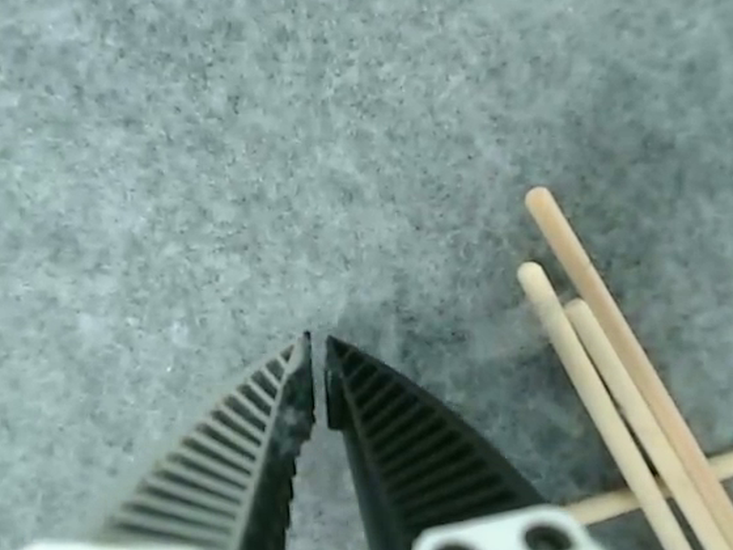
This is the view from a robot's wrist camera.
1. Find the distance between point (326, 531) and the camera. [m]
Around 0.137 metres
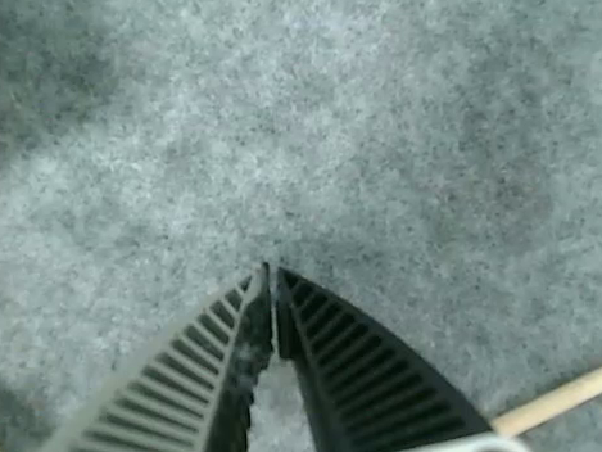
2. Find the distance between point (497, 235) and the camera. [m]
Around 0.142 metres
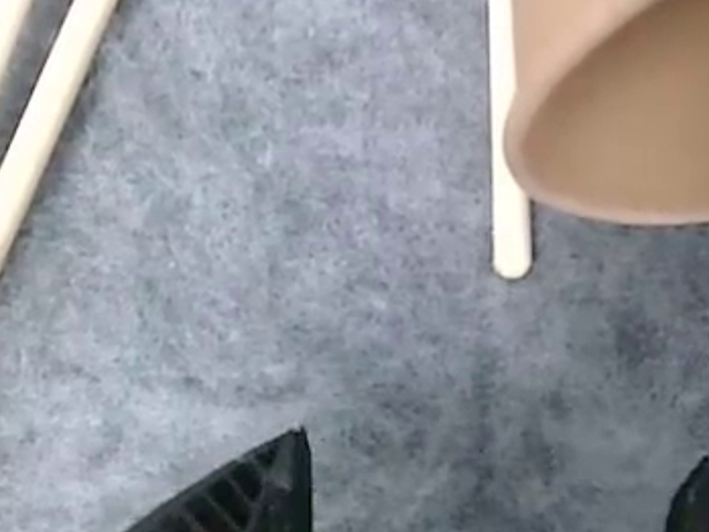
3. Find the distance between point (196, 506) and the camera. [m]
Around 0.109 metres
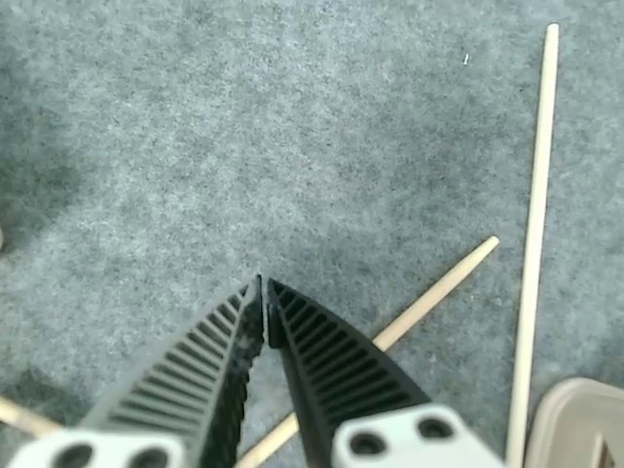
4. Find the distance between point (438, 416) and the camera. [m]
Around 0.074 metres
